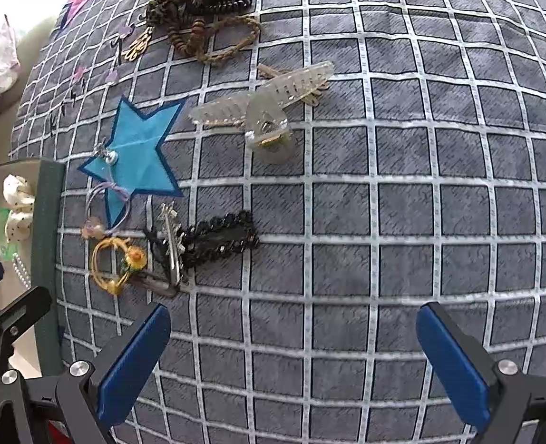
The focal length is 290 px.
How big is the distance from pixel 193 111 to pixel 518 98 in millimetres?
254

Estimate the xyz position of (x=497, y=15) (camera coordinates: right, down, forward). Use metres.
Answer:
(0.202, -0.193, 0.156)

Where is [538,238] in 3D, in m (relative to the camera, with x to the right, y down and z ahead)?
(0.190, 0.012, 0.146)

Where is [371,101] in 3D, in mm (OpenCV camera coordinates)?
(68, -85, 184)

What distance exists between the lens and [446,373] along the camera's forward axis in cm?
7.4

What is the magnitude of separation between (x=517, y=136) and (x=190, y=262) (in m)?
0.263

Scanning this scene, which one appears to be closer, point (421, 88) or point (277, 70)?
point (421, 88)

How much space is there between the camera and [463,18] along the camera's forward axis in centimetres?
16.7

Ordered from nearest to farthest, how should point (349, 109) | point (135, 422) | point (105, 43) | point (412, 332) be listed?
1. point (412, 332)
2. point (349, 109)
3. point (135, 422)
4. point (105, 43)

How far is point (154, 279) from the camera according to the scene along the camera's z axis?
0.220 m

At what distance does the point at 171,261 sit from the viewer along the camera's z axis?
0.198 meters

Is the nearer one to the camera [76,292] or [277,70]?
[277,70]

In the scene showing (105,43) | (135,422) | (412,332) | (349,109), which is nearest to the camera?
(412,332)

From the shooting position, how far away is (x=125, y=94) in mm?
248

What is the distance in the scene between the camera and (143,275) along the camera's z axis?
0.222 meters

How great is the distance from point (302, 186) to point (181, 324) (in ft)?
0.457

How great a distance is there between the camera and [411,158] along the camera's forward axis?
0.176m

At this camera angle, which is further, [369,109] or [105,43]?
[105,43]

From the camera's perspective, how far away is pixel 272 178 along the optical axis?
200mm

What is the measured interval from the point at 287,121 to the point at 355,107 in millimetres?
51

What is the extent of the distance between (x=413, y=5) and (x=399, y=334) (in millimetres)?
266

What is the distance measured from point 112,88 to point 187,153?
14.1cm

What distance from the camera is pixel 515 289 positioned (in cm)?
14.9
